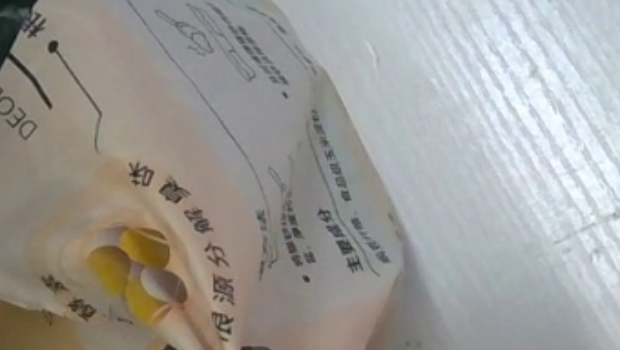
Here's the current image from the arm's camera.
Question: Camera distance of point (285, 101)?
[A] 11.3 inches
[B] 7.1 inches
Answer: [B]

Question: Tell me the distance from the viewpoint to point (349, 343).
[A] 19.3 inches
[B] 7.1 inches
[C] 11.7 inches
Answer: [B]

Question: Quick one: depth of point (506, 42)?
[A] 4.9 inches
[B] 10.5 inches
Answer: [B]

Question: i need the depth for point (126, 39)
[A] 4.1 inches
[B] 5.9 inches
Answer: [B]

